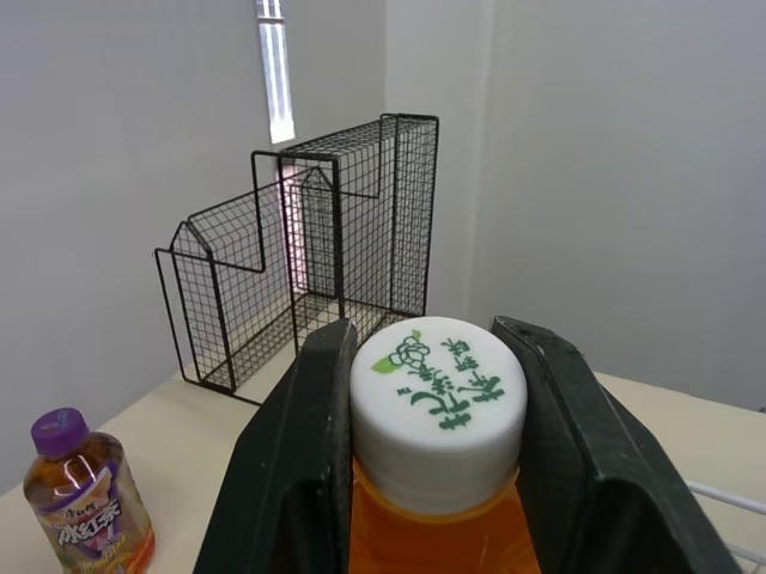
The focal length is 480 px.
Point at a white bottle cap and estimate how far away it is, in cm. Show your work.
Pixel: (437, 385)
Edge pixels: (438, 317), (438, 513)
Apparent size = 513 - 317 = 196 px
Physical size ≈ 3.4 cm
Depth = focal length × physical size / apparent size = 480 × 3.4 / 196 = 8.3 cm
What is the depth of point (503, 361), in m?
0.08
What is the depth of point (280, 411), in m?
0.07
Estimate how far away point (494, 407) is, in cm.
7.3
